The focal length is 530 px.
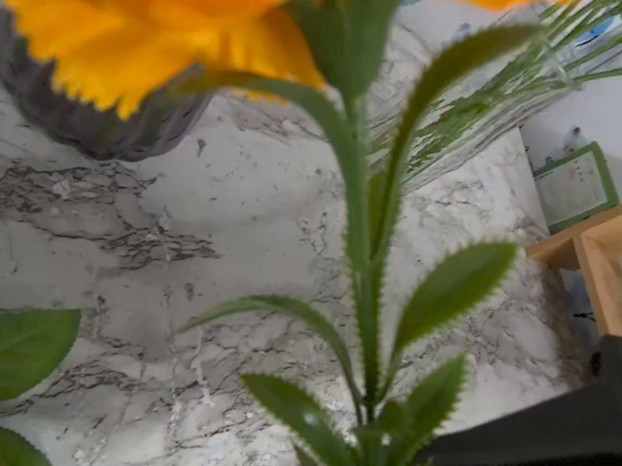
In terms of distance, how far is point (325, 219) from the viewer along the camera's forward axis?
0.433 meters

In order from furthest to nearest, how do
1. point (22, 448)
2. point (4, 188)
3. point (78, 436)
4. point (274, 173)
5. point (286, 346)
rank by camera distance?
1. point (274, 173)
2. point (286, 346)
3. point (4, 188)
4. point (78, 436)
5. point (22, 448)

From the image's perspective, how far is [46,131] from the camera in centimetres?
30.8

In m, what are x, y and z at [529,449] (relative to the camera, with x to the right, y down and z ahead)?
(0.051, 0.047, 0.117)

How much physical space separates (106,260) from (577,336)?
0.613 m

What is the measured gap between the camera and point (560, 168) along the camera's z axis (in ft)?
2.608

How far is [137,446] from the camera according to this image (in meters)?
0.284

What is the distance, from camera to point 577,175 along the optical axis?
775 millimetres

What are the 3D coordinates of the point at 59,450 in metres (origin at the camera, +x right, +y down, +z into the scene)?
(-0.108, 0.091, 0.263)

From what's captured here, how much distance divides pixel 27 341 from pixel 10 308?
4.6 cm

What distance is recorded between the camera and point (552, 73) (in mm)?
369

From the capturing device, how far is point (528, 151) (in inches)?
33.14

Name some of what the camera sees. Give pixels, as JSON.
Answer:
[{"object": "serrated leaves", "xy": [451, 279]}]

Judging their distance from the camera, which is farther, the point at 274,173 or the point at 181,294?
the point at 274,173

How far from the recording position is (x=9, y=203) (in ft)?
0.948

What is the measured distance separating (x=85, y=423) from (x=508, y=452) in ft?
0.715

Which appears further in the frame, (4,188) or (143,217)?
(143,217)

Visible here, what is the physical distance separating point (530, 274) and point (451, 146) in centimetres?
30.0
